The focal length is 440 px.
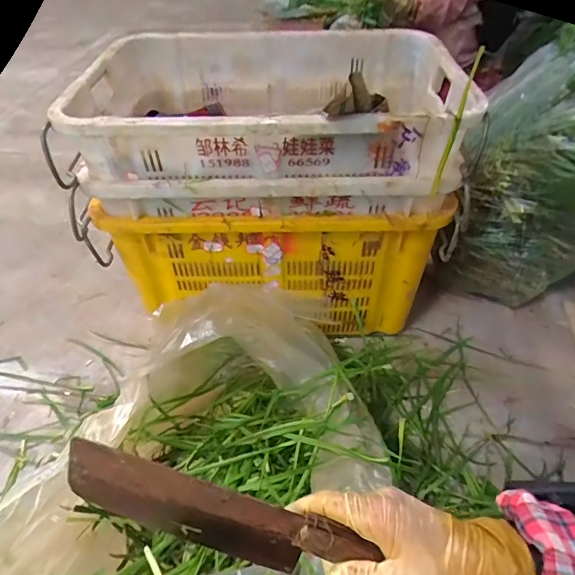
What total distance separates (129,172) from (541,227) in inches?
32.84

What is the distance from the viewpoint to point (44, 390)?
38.68 inches

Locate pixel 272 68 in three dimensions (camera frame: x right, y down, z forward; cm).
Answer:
(-3.7, -55.6, 112.4)

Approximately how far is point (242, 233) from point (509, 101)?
0.72 m

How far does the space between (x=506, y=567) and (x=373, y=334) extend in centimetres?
77.7

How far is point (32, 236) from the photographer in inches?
55.43

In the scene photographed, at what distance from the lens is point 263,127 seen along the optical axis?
67.4 centimetres

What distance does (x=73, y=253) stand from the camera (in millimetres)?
1295

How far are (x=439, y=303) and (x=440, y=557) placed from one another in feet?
3.02

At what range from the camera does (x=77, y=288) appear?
124.6 cm

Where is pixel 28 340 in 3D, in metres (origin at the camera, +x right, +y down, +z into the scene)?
(-0.650, 0.133, 1.114)

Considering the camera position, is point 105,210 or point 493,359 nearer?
point 105,210

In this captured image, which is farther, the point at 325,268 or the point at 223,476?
the point at 325,268

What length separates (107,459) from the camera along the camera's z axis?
0.31 metres

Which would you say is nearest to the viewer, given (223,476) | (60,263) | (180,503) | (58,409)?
(180,503)

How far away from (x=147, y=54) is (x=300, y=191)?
2.048ft

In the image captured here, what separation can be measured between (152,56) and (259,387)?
0.83 m

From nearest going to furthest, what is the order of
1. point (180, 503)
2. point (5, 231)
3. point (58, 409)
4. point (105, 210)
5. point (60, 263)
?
point (180, 503)
point (105, 210)
point (58, 409)
point (60, 263)
point (5, 231)

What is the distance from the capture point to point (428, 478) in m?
0.79

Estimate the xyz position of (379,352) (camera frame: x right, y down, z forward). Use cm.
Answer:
(21.2, 15.1, 102.6)

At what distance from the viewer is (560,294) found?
112.6 centimetres

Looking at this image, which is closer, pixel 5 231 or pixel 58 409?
pixel 58 409

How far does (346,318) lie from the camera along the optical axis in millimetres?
1008
